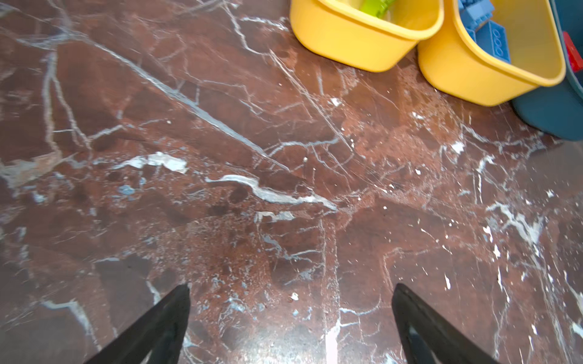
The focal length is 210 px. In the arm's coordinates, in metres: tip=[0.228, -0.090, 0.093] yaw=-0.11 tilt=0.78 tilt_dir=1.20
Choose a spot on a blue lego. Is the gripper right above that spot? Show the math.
Blue lego: pixel (490, 35)
Spot straight below the gripper: (263, 274)
Gap right in the image ≈ 0.315 m
Gap up in the image ≈ 0.292 m
Image right, in the arm's axes = (cos(yaw), sin(yaw)) = (cos(-0.11), sin(-0.11)) = (0.994, -0.110)
Image up, in the arm's axes = (-sin(yaw), cos(yaw)) = (0.110, 0.994)
Move = gap right × image right + gap up × image up = 0.315 × (0.994, -0.110) + 0.292 × (0.110, 0.994) = (0.345, 0.256) m
New position = tip + move = (0.228, -0.090) + (0.345, 0.256) = (0.573, 0.166) m
Distance to move = √(0.345² + 0.256²) = 0.430 m
Lined up (within 0.02 m)? 0.430 ≥ 0.02, so no
